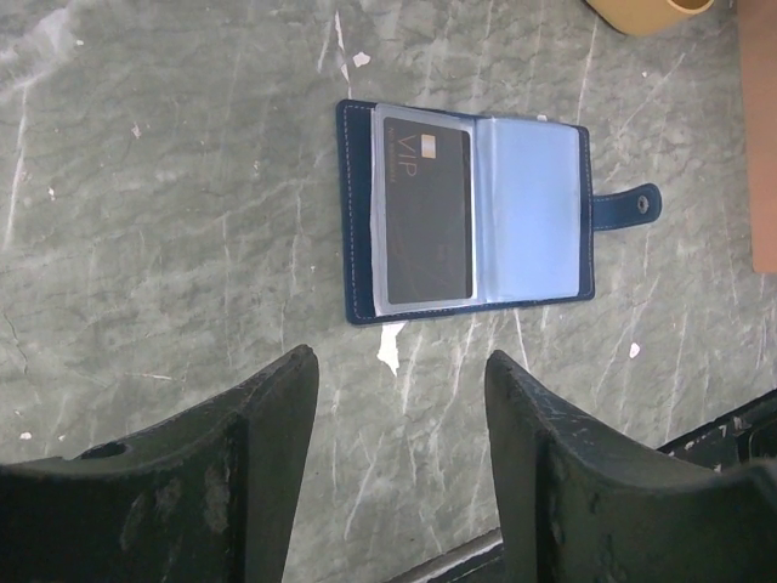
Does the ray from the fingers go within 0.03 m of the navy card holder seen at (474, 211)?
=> no
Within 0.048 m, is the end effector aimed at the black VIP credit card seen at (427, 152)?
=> yes
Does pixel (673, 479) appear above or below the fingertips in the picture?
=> below
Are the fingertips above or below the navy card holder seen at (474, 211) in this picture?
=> below
